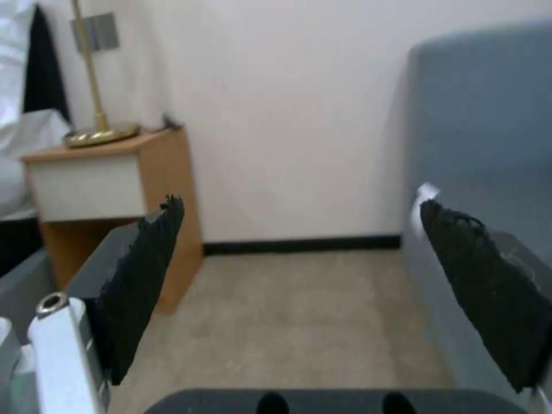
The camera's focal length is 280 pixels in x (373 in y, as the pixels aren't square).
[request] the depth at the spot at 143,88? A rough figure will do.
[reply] approximately 111 cm
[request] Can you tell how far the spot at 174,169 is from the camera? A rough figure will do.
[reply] approximately 101 cm
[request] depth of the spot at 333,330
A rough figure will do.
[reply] approximately 82 cm
